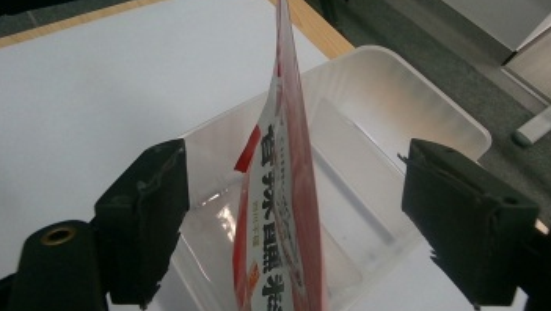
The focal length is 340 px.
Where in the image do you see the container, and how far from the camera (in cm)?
(407,102), 30.0 cm

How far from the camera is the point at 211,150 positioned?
25.1 cm

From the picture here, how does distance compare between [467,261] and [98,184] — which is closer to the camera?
[467,261]

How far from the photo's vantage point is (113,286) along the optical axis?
0.233 feet

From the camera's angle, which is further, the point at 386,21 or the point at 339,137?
the point at 386,21

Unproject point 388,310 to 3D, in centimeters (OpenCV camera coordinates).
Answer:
(8.8, 12.1, 27.2)

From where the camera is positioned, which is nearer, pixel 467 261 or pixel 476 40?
pixel 467 261

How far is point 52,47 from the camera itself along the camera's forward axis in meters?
0.360

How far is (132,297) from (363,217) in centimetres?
26.1

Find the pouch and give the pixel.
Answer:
(286, 182)

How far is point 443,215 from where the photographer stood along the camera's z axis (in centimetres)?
8.3

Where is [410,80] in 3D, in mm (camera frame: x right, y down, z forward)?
(114, -63, 287)

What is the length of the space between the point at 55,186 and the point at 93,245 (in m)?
0.270

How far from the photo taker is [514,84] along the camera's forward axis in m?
1.423

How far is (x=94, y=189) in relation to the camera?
288mm

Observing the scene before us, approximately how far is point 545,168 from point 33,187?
1.499 metres

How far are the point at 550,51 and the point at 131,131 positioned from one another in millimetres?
1904

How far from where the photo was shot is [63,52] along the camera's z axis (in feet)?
1.177

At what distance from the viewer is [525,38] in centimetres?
136.5
